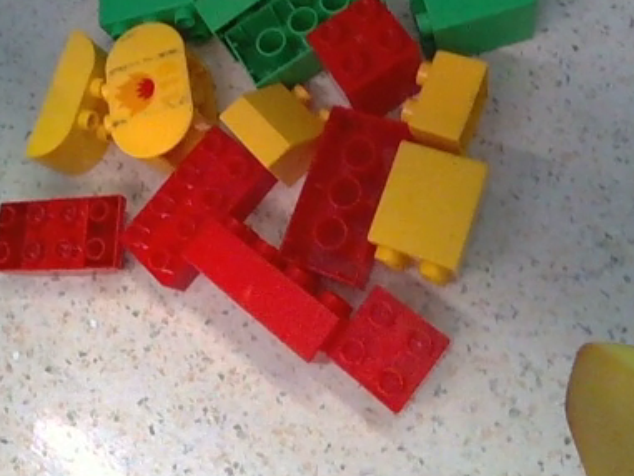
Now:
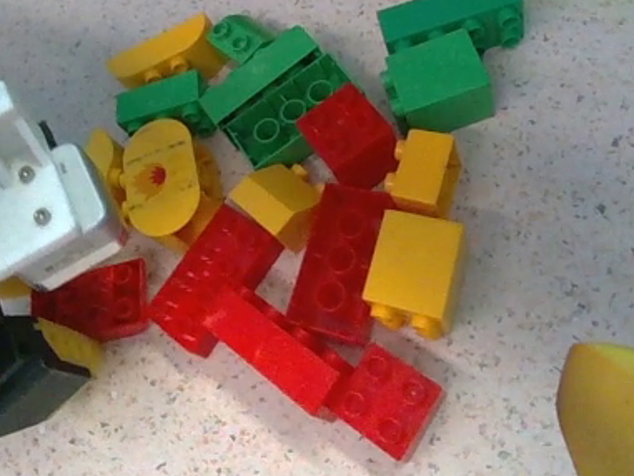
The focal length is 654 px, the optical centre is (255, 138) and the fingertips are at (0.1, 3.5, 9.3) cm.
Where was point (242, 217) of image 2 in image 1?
[233, 143]
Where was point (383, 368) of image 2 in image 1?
[387, 315]
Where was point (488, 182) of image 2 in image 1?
[519, 114]
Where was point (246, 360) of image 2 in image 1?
[233, 299]
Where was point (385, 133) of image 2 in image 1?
[410, 54]
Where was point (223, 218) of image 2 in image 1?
[212, 143]
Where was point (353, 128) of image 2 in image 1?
[373, 46]
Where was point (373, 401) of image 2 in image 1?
[374, 349]
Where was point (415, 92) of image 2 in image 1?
[446, 7]
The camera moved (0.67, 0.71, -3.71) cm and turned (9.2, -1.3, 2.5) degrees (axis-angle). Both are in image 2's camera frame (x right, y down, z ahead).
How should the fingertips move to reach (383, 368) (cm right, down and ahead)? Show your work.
Same point in image 1: (387, 315)
Lens distortion: small
With the camera's turn undone = (387, 315) rotated by (-9.2, 1.3, -2.5) degrees = (421, 428)
Disparity in y = 428 - 368 = 60 px
Pixels from centre = 428 - 138 = 290 px
Depth = (focal length * move down - pixels from centre * move ahead) / disparity = (654 * 0.71 - 290 * (-3.71)) / 60 = (464.34 - (-1075.9)) / 60 = 1540.24 / 60 = 25.7 cm
Right of the camera = (x - centre x) * depth / focal length = (383 - 255) * 25.7 / 654 = 5.0 cm
Down from the camera = (y - centre y) * depth / focal length = (368 - 138) * 25.7 / 654 = 9.0 cm
From the fingertips = (right, down, depth) - fingertips = (5.0, 9.0, 25.7) - (0.1, 3.5, 9.3) = (4.9, 5.5, 16.4) cm
Would closing now pinch that exact spot? no
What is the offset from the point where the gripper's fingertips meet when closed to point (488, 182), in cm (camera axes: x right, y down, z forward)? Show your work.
Same point in image 1: (519, 114)
Lens distortion: small
With the camera's turn undone = (519, 114) rotated by (-9.2, 1.3, -2.5) degrees = (539, 208)
Disparity in x = 539 - 488 = 51 px
Pixels from centre = 539 - 255 = 284 px
Depth = (focal length * move right - pixels from centre * move ahead) / disparity = (654 * 0.67 - 284 * (-3.71)) / 51 = (438.18 - (-1053.64)) / 51 = 1491.82 / 51 = 29.3 cm
Right of the camera = (x - centre x) * depth / focal length = (488 - 255) * 29.3 / 654 = 10.4 cm
Down from the camera = (y - centre y) * depth / focal length = (182 - 138) * 29.3 / 654 = 2.0 cm
From the fingertips = (right, down, depth) - fingertips = (10.4, 2.0, 29.3) - (0.1, 3.5, 9.3) = (10.3, -1.5, 20.0) cm
Would closing now pinch that exact spot? no
